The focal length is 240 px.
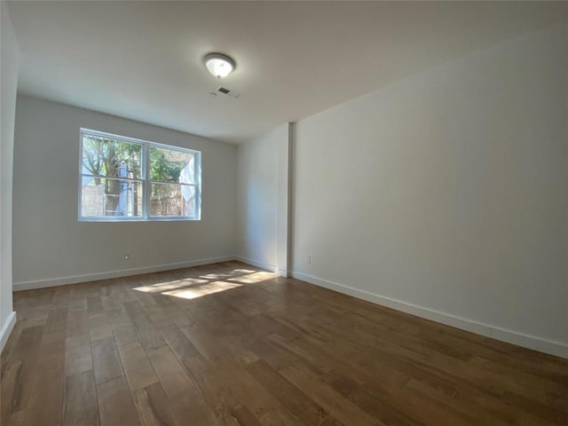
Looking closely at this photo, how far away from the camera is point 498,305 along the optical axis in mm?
2137

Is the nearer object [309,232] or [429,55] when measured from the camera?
[429,55]

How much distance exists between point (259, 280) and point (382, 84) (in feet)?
10.6

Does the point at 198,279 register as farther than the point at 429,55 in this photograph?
Yes

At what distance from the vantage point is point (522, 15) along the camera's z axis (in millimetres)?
1830

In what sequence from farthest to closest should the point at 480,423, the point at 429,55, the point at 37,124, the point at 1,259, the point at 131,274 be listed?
1. the point at 131,274
2. the point at 37,124
3. the point at 429,55
4. the point at 1,259
5. the point at 480,423

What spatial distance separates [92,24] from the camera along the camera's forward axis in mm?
1969

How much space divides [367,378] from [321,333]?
0.64 m

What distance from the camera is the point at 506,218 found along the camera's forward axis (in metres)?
2.10

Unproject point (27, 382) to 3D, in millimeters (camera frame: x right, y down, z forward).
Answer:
(-1605, 1065, 1507)

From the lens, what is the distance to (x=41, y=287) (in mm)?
3320

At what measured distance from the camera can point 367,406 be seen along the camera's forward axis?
138 cm

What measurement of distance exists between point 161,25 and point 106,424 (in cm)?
271

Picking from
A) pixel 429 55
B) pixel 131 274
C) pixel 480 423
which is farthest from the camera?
pixel 131 274

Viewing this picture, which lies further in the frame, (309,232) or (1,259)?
(309,232)

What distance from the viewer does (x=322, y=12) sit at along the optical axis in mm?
1820

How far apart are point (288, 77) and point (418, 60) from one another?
1.32 metres

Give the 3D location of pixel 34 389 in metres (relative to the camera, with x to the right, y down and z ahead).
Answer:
(-1.51, 1.07, 1.46)

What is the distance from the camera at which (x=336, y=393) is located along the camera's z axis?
1.47 meters

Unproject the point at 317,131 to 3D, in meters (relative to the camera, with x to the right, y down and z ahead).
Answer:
(0.52, -1.26, 3.73)

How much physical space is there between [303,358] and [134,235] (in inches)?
143

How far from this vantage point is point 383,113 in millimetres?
2918

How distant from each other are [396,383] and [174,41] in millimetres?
3199
